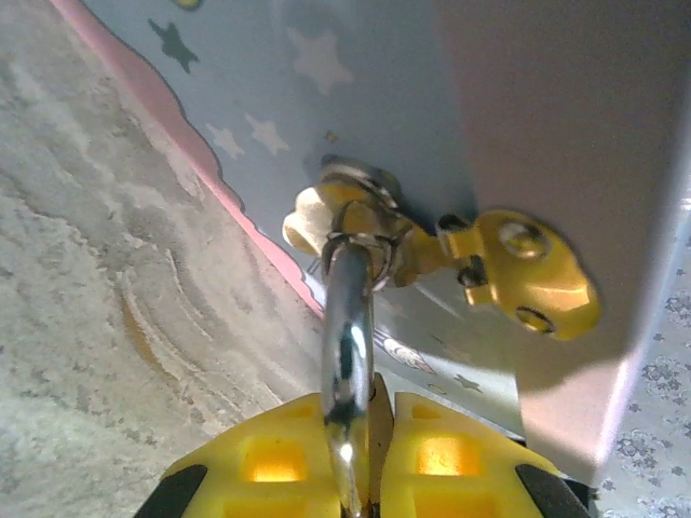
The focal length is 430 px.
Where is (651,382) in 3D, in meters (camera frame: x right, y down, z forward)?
(0.443, 0.181, 0.616)

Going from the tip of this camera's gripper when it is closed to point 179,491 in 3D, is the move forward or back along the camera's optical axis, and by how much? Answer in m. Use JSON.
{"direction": "back", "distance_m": 0.036}

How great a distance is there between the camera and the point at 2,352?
64 mm

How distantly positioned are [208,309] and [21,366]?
0.111 feet

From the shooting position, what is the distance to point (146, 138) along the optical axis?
0.238 ft

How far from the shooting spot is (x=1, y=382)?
0.215ft

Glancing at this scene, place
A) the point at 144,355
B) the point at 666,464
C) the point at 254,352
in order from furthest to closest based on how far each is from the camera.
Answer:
1. the point at 666,464
2. the point at 254,352
3. the point at 144,355

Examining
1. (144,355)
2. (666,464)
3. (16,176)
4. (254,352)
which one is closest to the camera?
(16,176)

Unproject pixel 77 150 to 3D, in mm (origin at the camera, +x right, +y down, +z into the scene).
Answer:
(-42, -17, 65)

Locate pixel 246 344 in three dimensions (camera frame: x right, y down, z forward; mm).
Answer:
(-25, 21, 103)

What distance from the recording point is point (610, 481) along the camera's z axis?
0.583 m

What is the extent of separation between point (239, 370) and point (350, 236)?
5.8 centimetres

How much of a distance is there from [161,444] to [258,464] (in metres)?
0.033

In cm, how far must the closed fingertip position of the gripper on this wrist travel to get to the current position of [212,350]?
3.6

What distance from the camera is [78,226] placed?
0.068 metres

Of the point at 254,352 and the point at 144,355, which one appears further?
the point at 254,352

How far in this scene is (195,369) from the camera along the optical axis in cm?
9.3

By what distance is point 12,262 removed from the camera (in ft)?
0.205

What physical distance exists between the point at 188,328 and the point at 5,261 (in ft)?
0.115

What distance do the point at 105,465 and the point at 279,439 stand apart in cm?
3.9

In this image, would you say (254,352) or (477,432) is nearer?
(477,432)

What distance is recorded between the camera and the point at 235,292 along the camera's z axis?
96 mm

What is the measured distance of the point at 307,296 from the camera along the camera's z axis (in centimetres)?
10.9

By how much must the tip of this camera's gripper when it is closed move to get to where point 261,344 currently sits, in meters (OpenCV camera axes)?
(-0.024, -0.014, 0.014)

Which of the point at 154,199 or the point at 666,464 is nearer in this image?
the point at 154,199

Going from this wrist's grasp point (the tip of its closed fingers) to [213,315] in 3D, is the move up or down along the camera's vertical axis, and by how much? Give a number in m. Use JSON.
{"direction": "up", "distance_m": 0.023}
